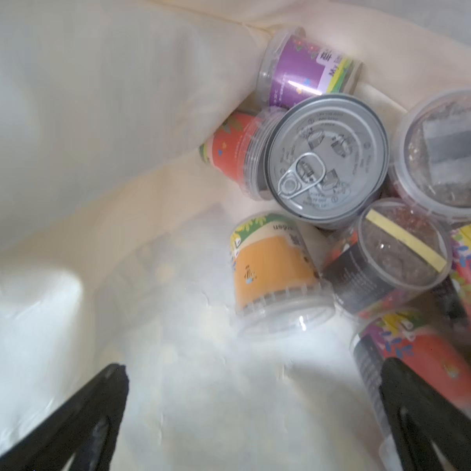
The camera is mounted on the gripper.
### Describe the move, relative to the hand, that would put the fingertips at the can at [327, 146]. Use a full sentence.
Along the gripper's own axes, the can at [327, 146] is offset from the fingertips by 45mm right, 56mm up and 113mm forward.

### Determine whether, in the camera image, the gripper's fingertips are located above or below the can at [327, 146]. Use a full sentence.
The gripper's fingertips appear below the can at [327, 146] in the camera image.

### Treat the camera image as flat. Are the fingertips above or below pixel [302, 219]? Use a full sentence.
In the camera image, the fingertips are below pixel [302, 219].

